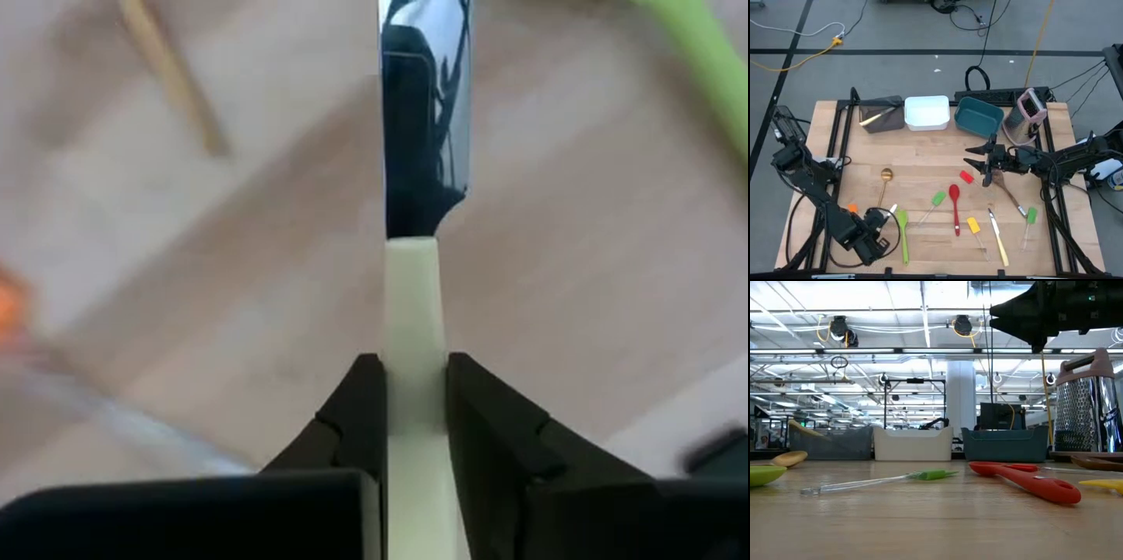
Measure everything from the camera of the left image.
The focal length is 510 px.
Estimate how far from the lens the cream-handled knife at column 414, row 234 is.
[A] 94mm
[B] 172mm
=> [A]
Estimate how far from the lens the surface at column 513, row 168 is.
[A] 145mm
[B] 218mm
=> [A]
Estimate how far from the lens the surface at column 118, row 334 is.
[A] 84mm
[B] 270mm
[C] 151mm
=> [C]
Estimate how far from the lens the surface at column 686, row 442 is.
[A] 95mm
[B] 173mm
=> [B]
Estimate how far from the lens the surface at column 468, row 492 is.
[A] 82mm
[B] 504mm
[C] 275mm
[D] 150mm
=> [A]
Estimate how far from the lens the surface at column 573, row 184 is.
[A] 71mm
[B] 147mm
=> [B]
